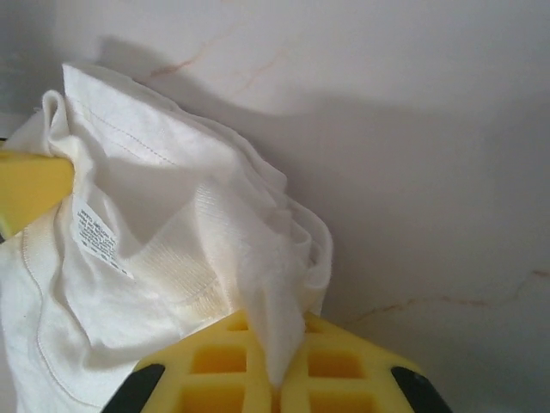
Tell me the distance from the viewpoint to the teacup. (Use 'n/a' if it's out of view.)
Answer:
n/a
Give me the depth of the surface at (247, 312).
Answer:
Approximately 76 mm
